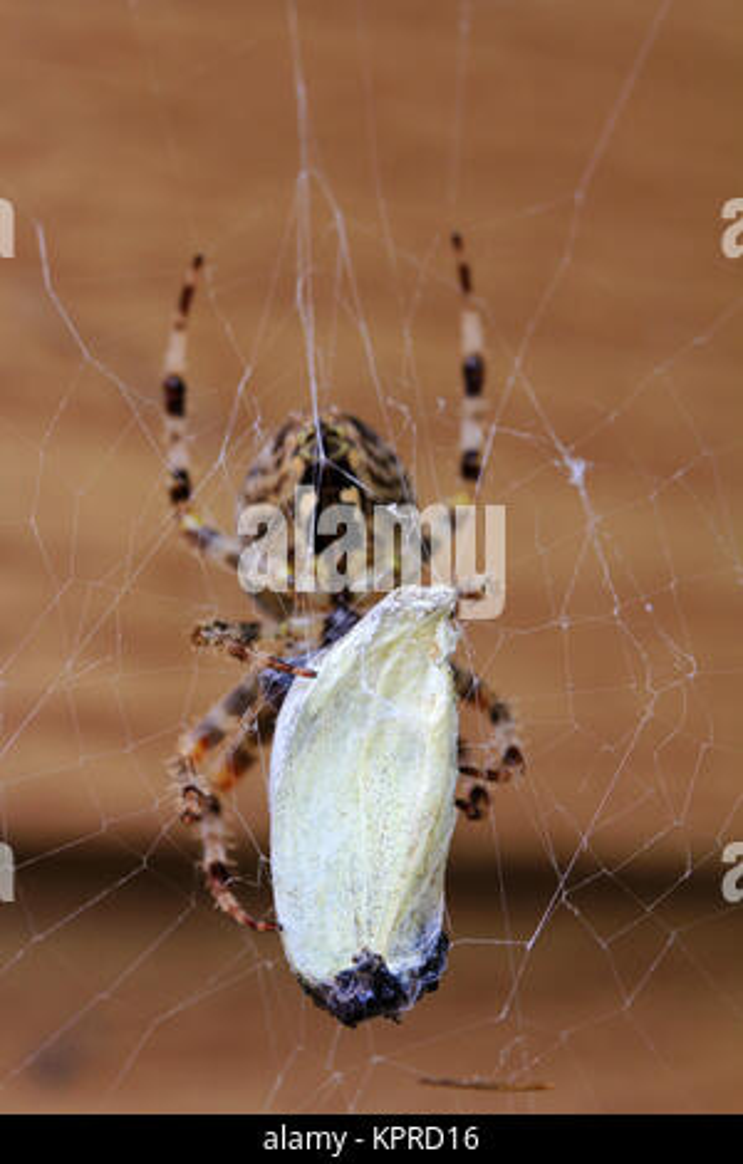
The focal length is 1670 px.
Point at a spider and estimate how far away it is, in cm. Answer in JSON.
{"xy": [303, 615], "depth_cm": 9.3}
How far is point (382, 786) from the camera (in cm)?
7.3
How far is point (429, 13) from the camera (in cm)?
10.0
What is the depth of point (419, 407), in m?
0.101
